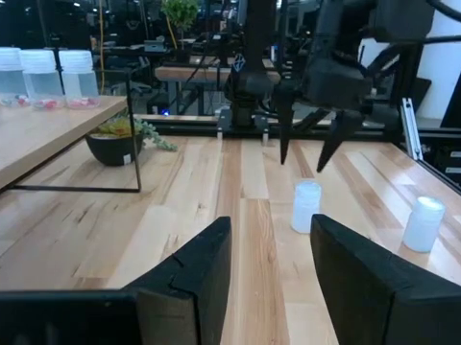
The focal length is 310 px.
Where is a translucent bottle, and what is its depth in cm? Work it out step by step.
Location: (80, 84)
Edge pixels: (64, 81), (95, 76)
Size in pixels = √((95 - 64)² + (81 - 76)²) = 31 px
Real size ≈ 3.6 cm
Depth = focal length × real size / size in pixels = 310 × 3.6 / 31 = 36.0 cm
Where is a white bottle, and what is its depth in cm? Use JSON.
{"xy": [41, 77], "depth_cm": 35.7}
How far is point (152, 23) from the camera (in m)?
3.58
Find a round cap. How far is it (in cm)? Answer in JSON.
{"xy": [3, 58], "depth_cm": 34.2}
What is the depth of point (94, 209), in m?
0.44
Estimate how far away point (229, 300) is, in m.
0.30
